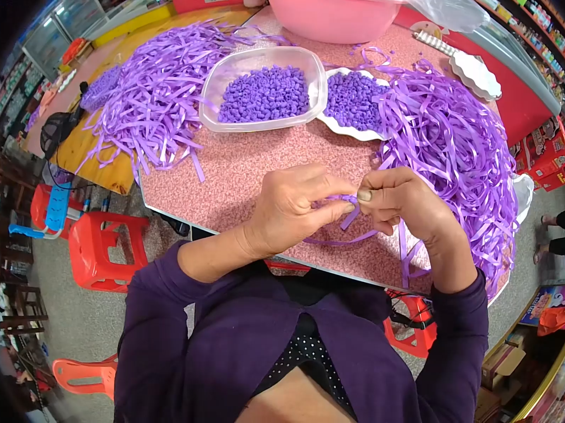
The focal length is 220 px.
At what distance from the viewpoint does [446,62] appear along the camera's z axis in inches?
15.70

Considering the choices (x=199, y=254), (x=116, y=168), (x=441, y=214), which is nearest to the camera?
(x=441, y=214)

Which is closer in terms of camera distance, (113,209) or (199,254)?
(199,254)

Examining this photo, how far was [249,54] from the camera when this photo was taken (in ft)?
1.350

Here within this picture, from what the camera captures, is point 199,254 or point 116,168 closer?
point 199,254

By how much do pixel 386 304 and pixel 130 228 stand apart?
1096 mm

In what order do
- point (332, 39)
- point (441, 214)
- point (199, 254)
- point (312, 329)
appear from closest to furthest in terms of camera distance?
point (441, 214) → point (312, 329) → point (199, 254) → point (332, 39)

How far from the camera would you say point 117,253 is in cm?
99.8

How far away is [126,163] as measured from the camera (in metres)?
0.374

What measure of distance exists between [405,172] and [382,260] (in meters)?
0.150

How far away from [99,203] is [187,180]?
4.175 ft

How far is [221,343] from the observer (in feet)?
0.657

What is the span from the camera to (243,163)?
0.357 meters

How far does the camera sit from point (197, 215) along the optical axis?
341mm

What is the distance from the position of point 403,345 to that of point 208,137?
0.968m

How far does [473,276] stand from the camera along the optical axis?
197mm

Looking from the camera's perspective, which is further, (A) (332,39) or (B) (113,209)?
(B) (113,209)

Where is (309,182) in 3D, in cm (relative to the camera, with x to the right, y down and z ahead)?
(2.7, -2.8, 21.0)

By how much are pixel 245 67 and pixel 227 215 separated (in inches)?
13.31

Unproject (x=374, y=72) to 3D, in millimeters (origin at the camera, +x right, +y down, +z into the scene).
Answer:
(205, -326, 392)

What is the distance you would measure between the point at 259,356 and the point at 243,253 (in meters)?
0.119

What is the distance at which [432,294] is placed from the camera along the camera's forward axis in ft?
0.851

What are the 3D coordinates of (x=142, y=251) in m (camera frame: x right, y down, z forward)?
(-0.709, 0.190, 0.912)
